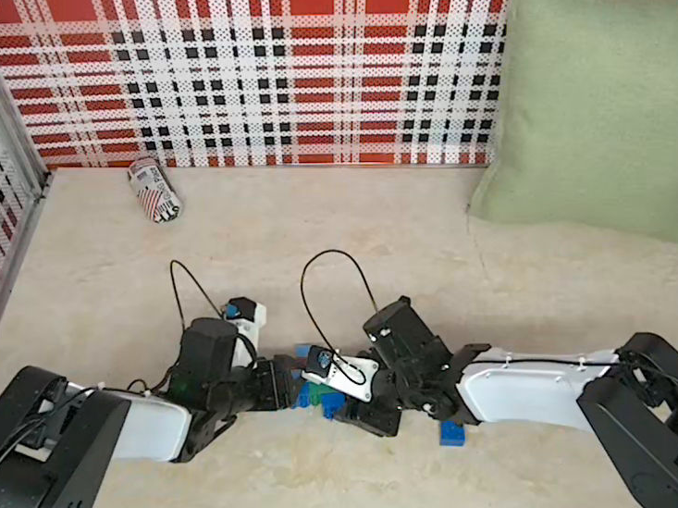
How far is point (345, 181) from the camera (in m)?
1.255
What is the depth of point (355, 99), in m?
1.185
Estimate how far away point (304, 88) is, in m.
1.160
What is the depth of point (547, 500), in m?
0.871
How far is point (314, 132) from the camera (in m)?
1.247
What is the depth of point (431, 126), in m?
1.233
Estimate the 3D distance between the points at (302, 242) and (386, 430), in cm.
38.7
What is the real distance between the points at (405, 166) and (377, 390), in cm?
56.0
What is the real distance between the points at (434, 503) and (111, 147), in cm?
83.2
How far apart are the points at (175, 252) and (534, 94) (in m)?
0.623
